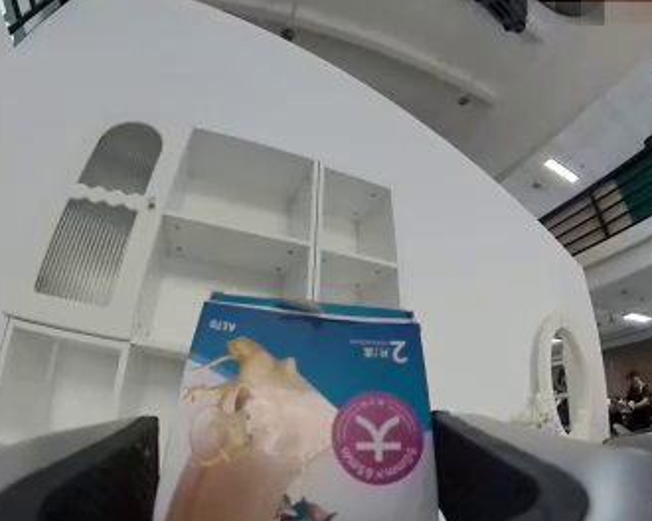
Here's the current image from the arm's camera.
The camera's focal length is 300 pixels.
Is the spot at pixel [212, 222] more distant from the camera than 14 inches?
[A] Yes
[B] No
[A] Yes
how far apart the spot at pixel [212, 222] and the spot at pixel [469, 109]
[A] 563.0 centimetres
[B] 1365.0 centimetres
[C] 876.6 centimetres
[A] 563.0 centimetres
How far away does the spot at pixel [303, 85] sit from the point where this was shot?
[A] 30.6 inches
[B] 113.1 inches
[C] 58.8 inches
[C] 58.8 inches
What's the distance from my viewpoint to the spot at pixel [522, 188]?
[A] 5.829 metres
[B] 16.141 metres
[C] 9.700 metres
[A] 5.829 metres
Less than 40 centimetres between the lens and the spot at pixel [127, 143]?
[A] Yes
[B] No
[B] No
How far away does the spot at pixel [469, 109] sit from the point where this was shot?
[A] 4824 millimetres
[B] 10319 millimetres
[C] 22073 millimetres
[A] 4824 millimetres
